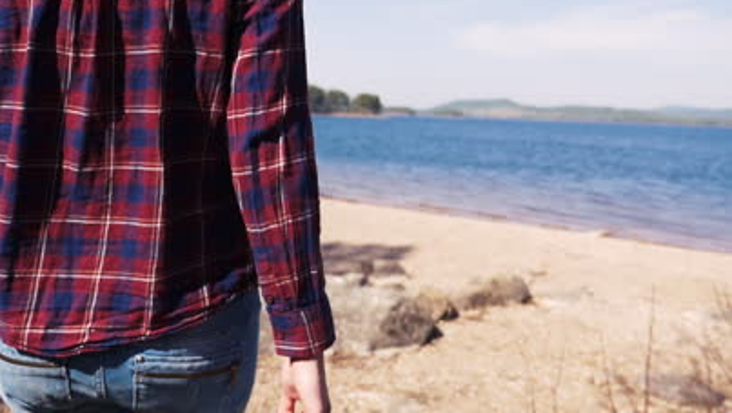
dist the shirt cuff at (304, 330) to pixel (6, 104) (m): 0.53
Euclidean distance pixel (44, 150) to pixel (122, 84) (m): 0.14
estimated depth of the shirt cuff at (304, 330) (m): 1.44
